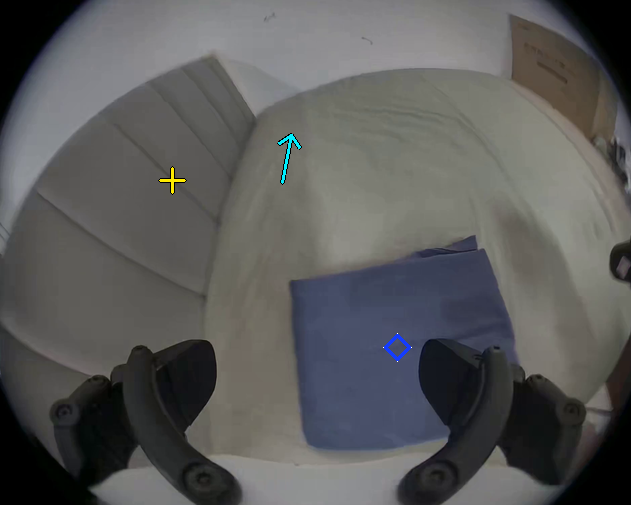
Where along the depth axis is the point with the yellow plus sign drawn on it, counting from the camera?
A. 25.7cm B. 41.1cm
A
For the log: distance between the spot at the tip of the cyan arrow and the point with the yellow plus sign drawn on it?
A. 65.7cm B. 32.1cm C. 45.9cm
B
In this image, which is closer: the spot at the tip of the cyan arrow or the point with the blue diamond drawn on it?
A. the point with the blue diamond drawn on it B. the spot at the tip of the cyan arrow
A
